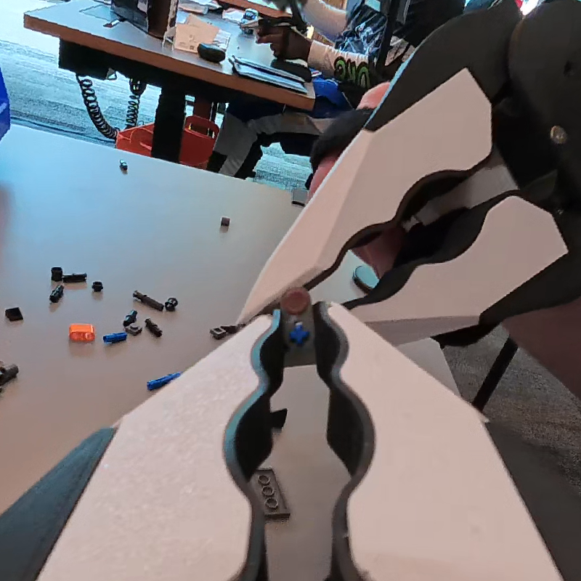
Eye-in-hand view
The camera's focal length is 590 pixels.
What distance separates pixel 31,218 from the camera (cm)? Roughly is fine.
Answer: 49
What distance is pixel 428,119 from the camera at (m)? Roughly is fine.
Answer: 0.18
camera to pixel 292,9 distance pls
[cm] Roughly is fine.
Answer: 202
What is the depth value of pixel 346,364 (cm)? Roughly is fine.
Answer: 11
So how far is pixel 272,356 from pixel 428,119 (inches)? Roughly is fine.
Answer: 4
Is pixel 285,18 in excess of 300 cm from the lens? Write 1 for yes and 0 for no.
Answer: 0
